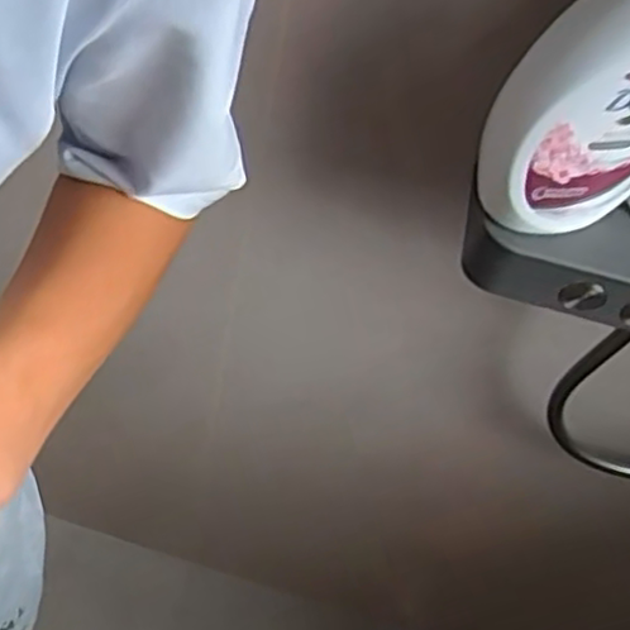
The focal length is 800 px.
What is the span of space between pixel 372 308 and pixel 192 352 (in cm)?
22.4

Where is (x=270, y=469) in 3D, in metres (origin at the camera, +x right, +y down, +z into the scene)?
(-0.068, 0.224, 1.132)

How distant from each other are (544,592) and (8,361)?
1334 millimetres

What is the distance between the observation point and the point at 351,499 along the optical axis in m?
1.212

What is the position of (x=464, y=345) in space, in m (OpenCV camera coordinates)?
(0.135, 0.033, 0.790)

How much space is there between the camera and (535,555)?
147.6 centimetres

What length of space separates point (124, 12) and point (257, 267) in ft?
1.744

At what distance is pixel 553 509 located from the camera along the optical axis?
147.6 centimetres

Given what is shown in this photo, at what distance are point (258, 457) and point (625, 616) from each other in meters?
0.680

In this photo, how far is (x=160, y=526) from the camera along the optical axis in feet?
4.386

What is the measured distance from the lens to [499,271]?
0.537m

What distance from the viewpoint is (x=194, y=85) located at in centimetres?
30.6

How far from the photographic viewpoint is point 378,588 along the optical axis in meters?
1.580

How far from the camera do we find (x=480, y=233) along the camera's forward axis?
54.4cm

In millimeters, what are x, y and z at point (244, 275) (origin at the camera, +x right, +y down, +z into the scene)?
(-75, -38, 817)

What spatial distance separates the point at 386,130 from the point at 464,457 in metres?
0.537

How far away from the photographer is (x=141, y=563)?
4.316 ft
